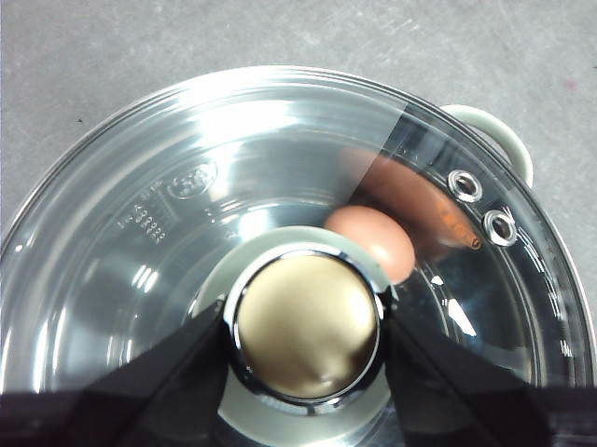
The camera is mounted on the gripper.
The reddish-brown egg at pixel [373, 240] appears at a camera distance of 8.9 in.
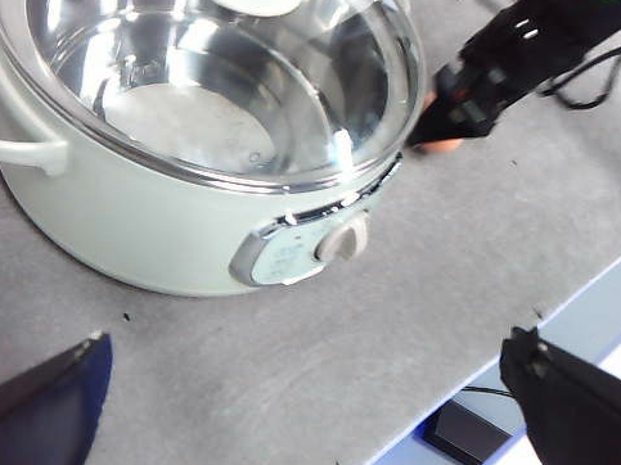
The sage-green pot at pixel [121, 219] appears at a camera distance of 11.3 in.
